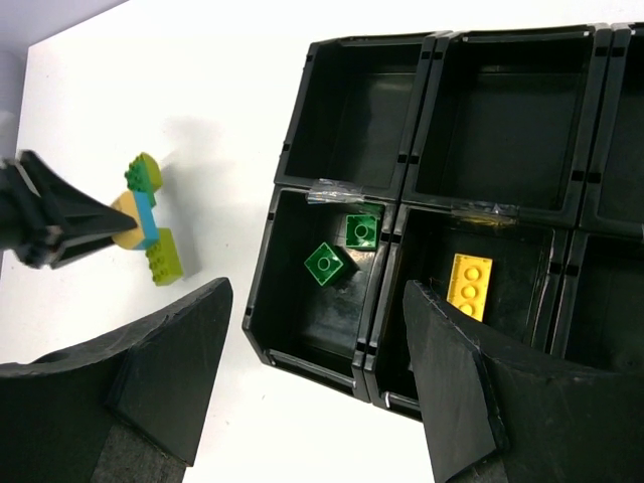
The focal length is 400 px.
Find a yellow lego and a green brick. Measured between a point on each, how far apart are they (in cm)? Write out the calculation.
Yellow lego: pixel (470, 271), depth ≈ 34.7 cm
Green brick: pixel (325, 264), depth ≈ 40.1 cm
Offset across the image ≈ 12.8 cm
Depth offset = 40.1 - 34.7 = 5.4 cm
Distance = √(offset across the image² + depth offset²) = √(12.8² + 5.4²) = 13.9 cm
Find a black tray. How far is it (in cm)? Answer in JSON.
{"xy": [506, 126], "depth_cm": 36.4}
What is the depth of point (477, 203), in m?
0.283
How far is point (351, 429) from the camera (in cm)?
38.4
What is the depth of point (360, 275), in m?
0.400
